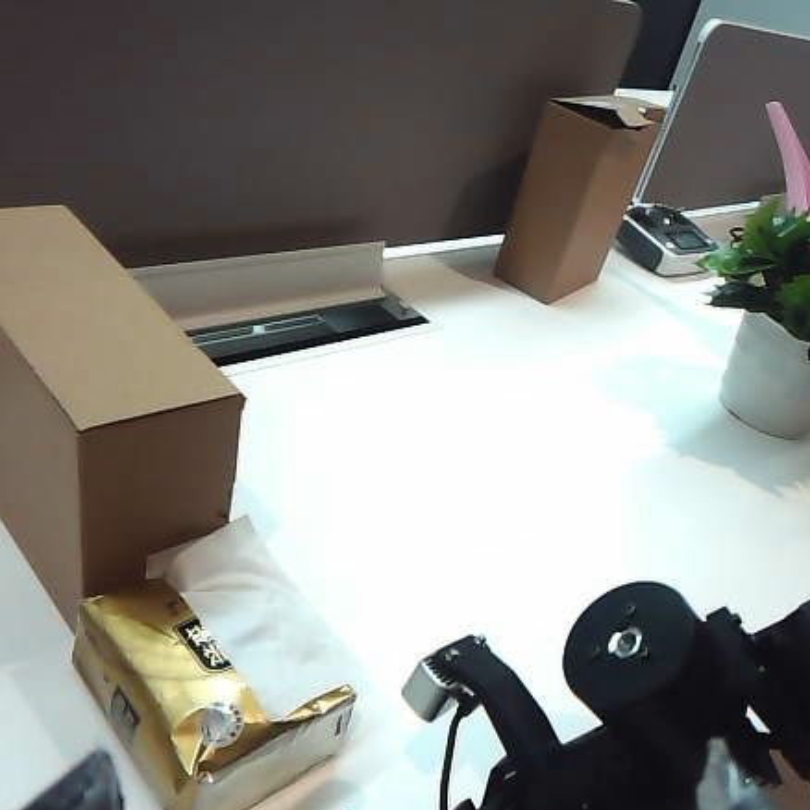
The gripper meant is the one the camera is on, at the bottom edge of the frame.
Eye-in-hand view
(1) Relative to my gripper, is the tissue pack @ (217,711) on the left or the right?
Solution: left
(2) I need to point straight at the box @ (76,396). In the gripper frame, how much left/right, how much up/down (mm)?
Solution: 204 to the left / 107 down
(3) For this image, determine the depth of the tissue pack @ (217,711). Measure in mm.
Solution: 436
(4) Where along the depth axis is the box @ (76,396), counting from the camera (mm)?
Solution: 429
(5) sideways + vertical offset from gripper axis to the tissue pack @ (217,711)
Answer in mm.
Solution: 134 to the left / 252 down
